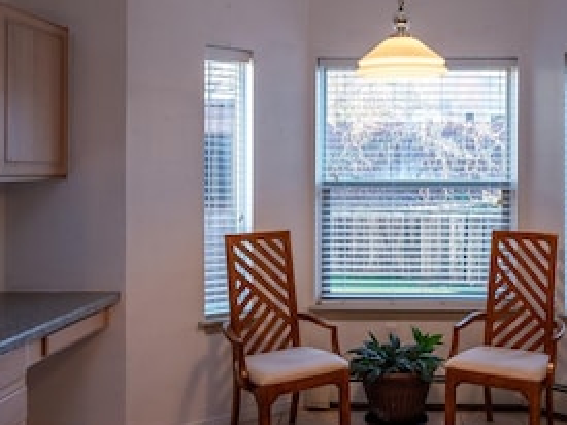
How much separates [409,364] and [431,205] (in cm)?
98

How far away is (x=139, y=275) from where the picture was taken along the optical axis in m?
3.96

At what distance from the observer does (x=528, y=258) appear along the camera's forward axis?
3.91m

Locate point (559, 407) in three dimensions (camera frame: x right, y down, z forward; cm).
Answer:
(162, 115, 414)

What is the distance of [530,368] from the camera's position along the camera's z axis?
3470mm

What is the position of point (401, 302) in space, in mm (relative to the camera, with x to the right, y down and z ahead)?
(716, 540, 4352)

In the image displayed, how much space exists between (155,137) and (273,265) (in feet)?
3.08

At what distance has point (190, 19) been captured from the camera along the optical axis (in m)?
4.02

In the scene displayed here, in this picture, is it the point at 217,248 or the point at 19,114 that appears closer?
the point at 19,114

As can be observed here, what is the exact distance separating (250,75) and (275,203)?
0.76m

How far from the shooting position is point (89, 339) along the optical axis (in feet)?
13.0

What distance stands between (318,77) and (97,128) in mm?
1314

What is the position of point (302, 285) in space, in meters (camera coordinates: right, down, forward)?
(0.13, 0.44, 4.45)

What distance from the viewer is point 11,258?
4010 mm

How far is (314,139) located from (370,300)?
1.03 m

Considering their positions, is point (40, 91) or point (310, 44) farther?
point (310, 44)

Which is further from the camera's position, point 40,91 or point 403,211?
point 403,211

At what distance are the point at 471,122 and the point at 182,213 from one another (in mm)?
1772

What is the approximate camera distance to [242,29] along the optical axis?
418cm

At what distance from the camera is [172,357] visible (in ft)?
13.4

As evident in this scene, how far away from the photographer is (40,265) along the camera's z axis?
398 cm
